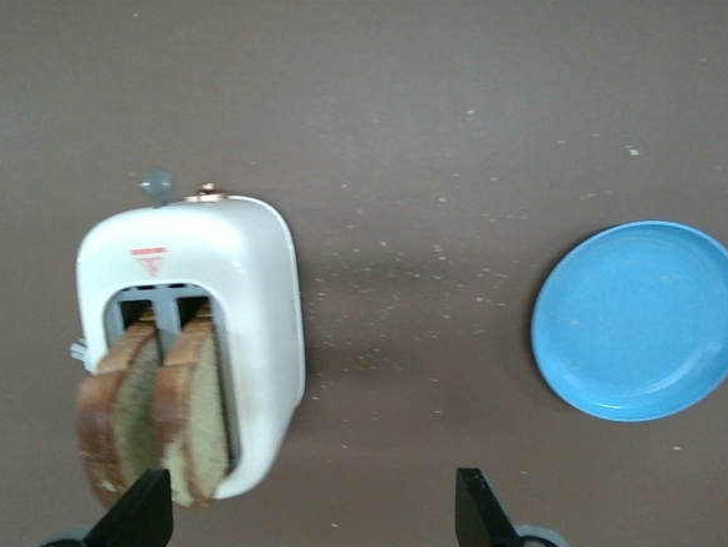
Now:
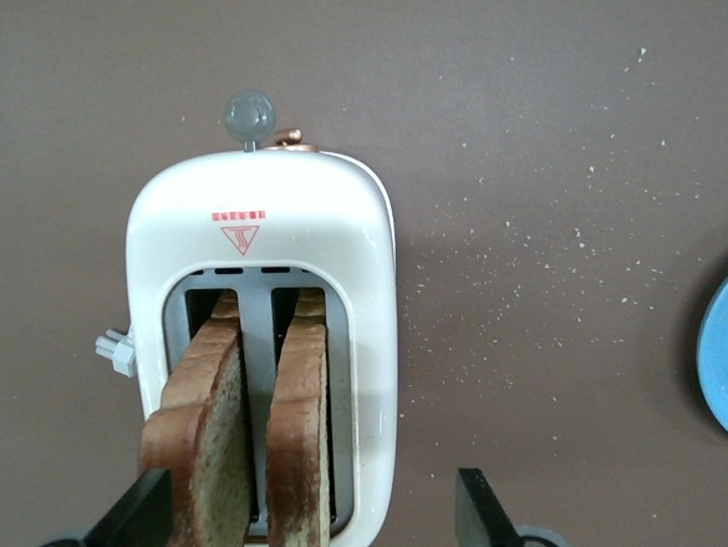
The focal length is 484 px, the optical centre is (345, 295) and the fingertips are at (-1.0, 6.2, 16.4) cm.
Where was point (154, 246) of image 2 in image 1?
[94, 273]
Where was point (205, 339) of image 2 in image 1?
[130, 333]
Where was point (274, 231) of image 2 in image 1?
[172, 260]
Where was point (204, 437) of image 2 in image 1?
[121, 392]
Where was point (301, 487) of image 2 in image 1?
[172, 414]
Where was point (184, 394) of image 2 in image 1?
[109, 366]
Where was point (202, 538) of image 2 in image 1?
[120, 456]
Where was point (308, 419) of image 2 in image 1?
[180, 375]
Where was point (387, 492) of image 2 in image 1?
[273, 444]
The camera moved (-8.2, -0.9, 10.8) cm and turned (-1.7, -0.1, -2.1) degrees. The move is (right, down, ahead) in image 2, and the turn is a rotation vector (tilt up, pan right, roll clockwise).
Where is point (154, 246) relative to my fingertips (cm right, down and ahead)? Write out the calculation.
Match in image 1: (94, 273)
Lens distortion: small
With the camera's turn undone = (94, 273) rotated by (1.7, 0.1, 2.1) degrees = (96, 249)
Shift in x = 96 − 154 = -58 px
Pixels from centre = 96 − 345 = -249 px
Depth = (focal length × move right − pixels from centre × move ahead) ÷ shift = (484 × (-8.2) − (-249) × 10.8) ÷ (-58) = (-3968.8 − (-2689.2)) ÷ (-58) = -1279.6 ÷ (-58) = 22.1 cm
Right of the camera = (x − centre x) × depth ÷ focal length = (154 − 345) × 22.1 ÷ 484 = -8.7 cm
Down from the camera = (y − centre y) × depth ÷ focal length = (246 − 295) × 22.1 ÷ 484 = -2.2 cm
From the fingertips = (right, down, depth) − fingertips = (-8.7, -2.2, 22.1) − (-1.0, 6.2, 16.4) = (-7.7, -8.4, 5.7) cm
Is that point where the fingertips would close? no
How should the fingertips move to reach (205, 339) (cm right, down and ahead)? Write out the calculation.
Match in image 1: (130, 333)
Lens distortion: small
With the camera's turn undone = (130, 333) rotated by (1.7, 0.1, 2.1) degrees = (130, 311)
Shift in x = 130 − 205 = -75 px
Pixels from centre = 130 − 345 = -215 px
Depth = (focal length × move right − pixels from centre × move ahead) ÷ shift = (484 × (-8.2) − (-215) × 10.8) ÷ (-75) = (-3968.8 − (-2322)) ÷ (-75) = -1646.8 ÷ (-75) = 22.0 cm
Right of the camera = (x − centre x) × depth ÷ focal length = (205 − 345) × 22.0 ÷ 484 = -6.4 cm
Down from the camera = (y − centre y) × depth ÷ focal length = (339 − 295) × 22.0 ÷ 484 = 2.0 cm
From the fingertips = (right, down, depth) − fingertips = (-6.4, 2.0, 22.0) − (-1.0, 6.2, 16.4) = (-5.4, -4.2, 5.6) cm
Is that point where the fingertips would close? no
